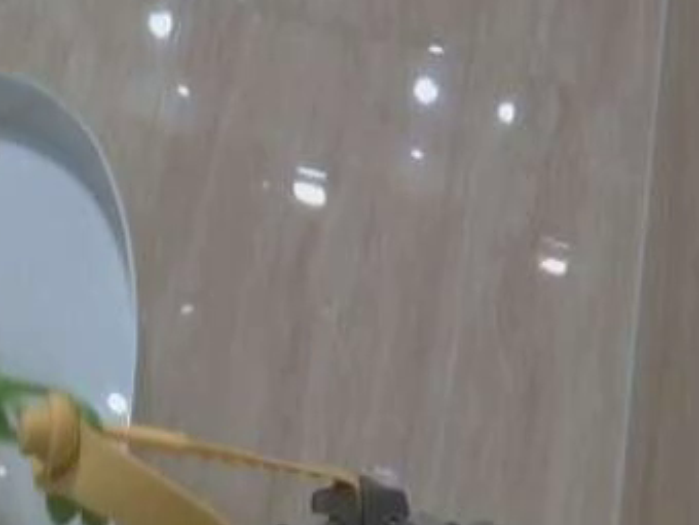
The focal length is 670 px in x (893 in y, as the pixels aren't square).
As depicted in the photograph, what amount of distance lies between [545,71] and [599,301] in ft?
0.614

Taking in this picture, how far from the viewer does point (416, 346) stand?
62.8 cm

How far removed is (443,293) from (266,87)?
0.245m

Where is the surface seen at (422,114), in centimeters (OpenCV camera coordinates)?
(7.3, -11.3, 68.3)

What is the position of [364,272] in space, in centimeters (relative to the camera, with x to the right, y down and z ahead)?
(1.4, 0.8, 65.0)

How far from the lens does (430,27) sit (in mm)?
703

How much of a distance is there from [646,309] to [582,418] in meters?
0.093

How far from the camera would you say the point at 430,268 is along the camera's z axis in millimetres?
646

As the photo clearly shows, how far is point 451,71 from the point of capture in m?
0.692

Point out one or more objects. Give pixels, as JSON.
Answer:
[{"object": "yellow string", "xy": [225, 456]}]

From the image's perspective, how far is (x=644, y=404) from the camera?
0.563 meters

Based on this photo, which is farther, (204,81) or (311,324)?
(204,81)

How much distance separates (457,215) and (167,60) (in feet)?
1.083

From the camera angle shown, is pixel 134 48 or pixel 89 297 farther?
pixel 134 48

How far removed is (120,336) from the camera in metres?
0.353

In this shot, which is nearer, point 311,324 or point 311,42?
point 311,324

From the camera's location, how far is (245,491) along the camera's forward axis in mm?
625

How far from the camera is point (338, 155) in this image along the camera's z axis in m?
0.679
